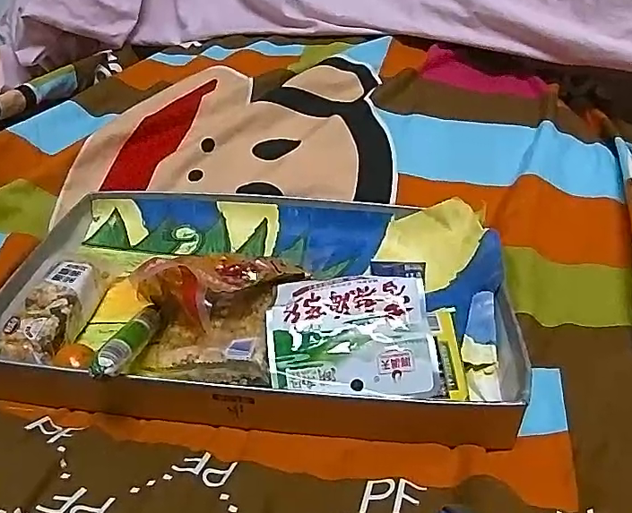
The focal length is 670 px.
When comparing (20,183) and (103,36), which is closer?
(20,183)

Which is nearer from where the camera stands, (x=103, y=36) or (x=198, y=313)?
(x=198, y=313)

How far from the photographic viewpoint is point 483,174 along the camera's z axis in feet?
2.025

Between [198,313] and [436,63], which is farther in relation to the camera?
[436,63]

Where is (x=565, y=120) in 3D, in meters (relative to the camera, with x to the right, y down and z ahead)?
(0.261, -0.146, 0.658)

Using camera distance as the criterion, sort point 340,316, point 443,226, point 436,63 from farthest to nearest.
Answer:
point 436,63, point 443,226, point 340,316

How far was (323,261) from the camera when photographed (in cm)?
53.8

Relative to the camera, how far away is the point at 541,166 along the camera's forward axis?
1.976ft

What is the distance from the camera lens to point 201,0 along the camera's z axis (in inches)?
35.98

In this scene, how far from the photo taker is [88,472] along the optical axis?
31.9cm

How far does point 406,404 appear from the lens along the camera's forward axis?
1.162 feet

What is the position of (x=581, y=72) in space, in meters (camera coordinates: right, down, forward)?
(0.314, -0.220, 0.725)

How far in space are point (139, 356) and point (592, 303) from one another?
339 millimetres

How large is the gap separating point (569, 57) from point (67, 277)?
22.35 inches

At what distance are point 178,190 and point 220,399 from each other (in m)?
0.297

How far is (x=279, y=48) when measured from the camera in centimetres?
77.2

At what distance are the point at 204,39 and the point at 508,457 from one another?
71.2cm

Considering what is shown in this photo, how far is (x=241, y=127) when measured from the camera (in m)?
0.654

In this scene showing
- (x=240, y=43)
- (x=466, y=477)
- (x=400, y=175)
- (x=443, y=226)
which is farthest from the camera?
(x=240, y=43)

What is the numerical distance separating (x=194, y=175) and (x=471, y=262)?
0.268 metres

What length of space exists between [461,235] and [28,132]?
1.486 feet

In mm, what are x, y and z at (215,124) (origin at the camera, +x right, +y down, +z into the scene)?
(-98, -134, 662)

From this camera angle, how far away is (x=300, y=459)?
0.348 meters
